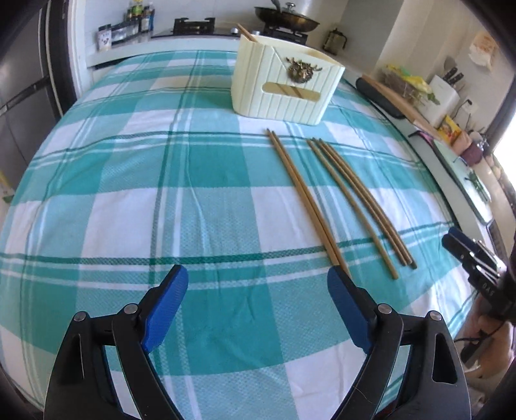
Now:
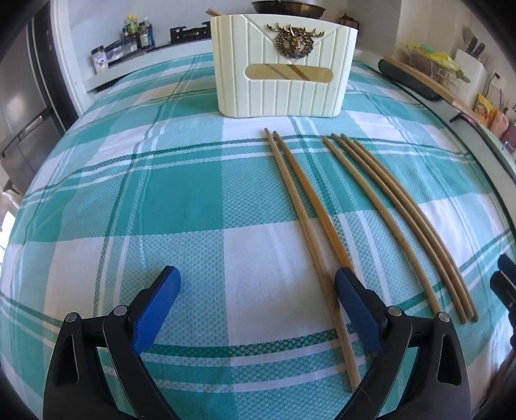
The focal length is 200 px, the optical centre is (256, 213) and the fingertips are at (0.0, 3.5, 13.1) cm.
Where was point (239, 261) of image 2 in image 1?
[263, 206]
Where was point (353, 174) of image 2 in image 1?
[326, 165]
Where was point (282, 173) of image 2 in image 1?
[282, 159]
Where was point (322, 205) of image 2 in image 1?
[307, 180]
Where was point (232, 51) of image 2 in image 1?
[257, 71]
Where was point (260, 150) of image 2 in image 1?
[266, 142]
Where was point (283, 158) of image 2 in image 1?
[282, 150]
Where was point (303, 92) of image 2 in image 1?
[297, 106]
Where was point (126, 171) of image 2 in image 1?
[166, 143]
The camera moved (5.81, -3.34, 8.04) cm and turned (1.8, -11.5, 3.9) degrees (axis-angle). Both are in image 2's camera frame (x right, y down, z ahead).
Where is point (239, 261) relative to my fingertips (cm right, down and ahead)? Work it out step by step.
Same point in image 1: (263, 206)
Lens distortion: small
Corrected for the turn = (263, 206) rotated by (-1.8, 11.5, -3.9) degrees = (304, 210)
Parallax in x = 304 - 239 = 65 px
Pixels from centre = 304 - 256 = 48 px
Depth = (focal length * move right - pixels from centre * move ahead) / parallax = (200 * 5.81 - 48 * 8.04) / 65 = (1162 - 385.92) / 65 = 776.08 / 65 = 11.9 cm
Right of the camera = (x - centre x) * depth / focal length = (239 - 256) * 11.9 / 200 = -1.0 cm
Down from the camera = (y - centre y) * depth / focal length = (261 - 213) * 11.9 / 200 = 2.9 cm
Offset = (right, down, depth) - fingertips = (-1.0, 2.9, 11.9) - (0.0, 3.5, 13.1) = (-1.0, -0.6, -1.2) cm
Would the fingertips close on that exact spot? yes
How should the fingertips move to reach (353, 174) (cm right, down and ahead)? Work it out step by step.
Same point in image 1: (326, 165)
Lens distortion: too large to triangulate
Depth by eye ~ 15.9 cm
Right of the camera ~ 8.6 cm
Down from the camera ~ -3.5 cm
Offset = (right, down, depth) - fingertips = (8.6, -3.5, 15.9) - (0.0, 3.5, 13.1) = (8.6, -7.0, 2.8) cm
Would the fingertips close on that exact spot? no
